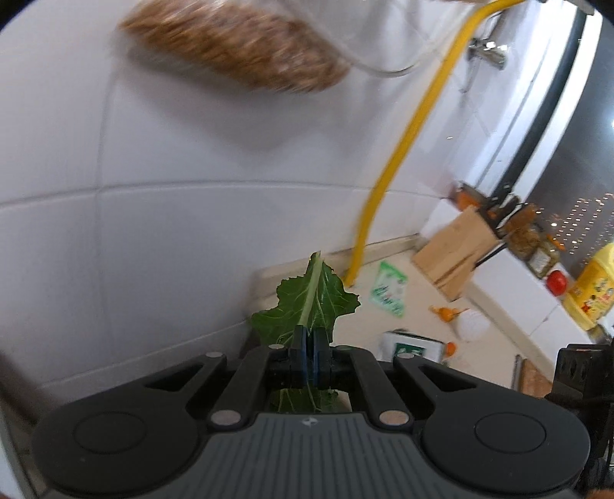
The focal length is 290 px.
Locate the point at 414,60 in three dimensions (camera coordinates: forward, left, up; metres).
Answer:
(0.287, -0.138, 0.268)

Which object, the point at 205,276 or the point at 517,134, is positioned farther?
the point at 517,134

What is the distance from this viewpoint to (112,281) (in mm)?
235

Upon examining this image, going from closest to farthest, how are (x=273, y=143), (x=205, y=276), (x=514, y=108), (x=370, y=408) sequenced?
(x=370, y=408) < (x=273, y=143) < (x=205, y=276) < (x=514, y=108)

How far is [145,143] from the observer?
178 mm

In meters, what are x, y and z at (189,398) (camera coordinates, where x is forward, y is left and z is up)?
(0.064, 0.031, -0.035)

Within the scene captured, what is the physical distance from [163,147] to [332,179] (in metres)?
0.229

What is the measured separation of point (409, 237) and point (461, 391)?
2.400ft

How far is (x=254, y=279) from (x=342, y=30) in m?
0.330

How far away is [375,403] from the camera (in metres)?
0.063

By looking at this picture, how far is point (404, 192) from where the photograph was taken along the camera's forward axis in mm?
539

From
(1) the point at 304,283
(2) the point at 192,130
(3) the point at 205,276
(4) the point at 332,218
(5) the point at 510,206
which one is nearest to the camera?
(1) the point at 304,283

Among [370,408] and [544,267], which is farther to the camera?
[544,267]

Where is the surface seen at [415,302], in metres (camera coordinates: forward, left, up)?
(0.575, -0.225, -0.081)

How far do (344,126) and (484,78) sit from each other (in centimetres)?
43.1

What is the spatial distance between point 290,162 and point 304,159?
19mm

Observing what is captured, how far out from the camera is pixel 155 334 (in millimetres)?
329

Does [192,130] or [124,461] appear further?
[192,130]

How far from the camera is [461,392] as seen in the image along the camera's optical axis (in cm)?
6.4

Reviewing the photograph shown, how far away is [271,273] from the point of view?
404 millimetres

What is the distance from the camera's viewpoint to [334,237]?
1.558ft

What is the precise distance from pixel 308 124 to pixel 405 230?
0.497m

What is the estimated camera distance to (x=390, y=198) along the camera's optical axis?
20.44 inches
